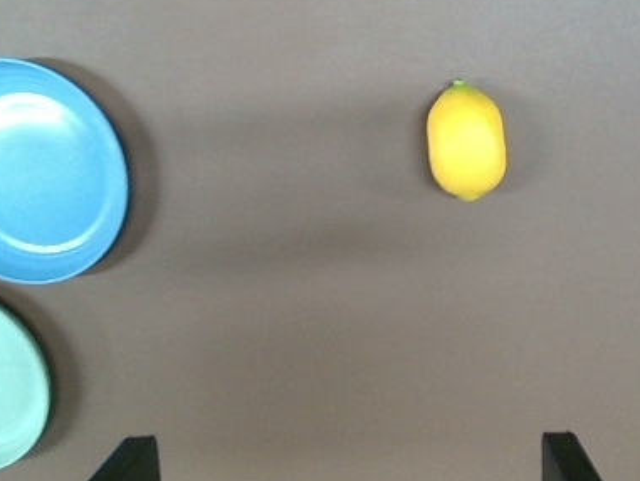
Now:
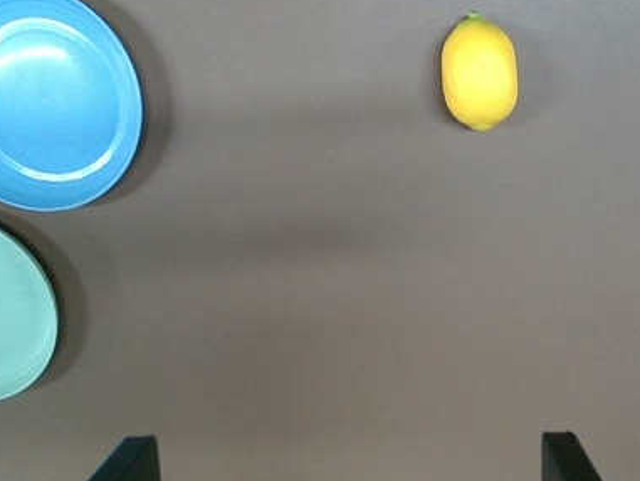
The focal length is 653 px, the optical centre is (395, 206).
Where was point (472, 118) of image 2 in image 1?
[460, 189]
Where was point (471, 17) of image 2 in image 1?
[456, 85]
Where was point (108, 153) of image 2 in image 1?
[96, 224]
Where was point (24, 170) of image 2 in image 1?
[13, 242]
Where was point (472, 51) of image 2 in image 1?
[457, 121]
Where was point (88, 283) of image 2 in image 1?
[79, 353]
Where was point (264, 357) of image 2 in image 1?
[258, 426]
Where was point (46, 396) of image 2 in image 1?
[40, 465]
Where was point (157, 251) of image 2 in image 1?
[147, 320]
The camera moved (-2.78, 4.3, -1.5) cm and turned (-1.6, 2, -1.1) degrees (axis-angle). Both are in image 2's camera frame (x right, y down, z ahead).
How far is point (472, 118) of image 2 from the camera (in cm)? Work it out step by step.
In image 1: (460, 189)
Lens distortion: small
Without the rotation = (460, 189) rotated by (1.6, -2, 1.1) degrees = (438, 172)
Shift in y = 172 - 118 = 54 px
Pixels from centre = 172 - 206 = -34 px
Depth = (focal length * move down - pixels from centre * move ahead) / shift = (653 * 4.3 - (-34) * (-1.5)) / 54 = (2807.9 - 51) / 54 = 2756.9 / 54 = 51.1 cm
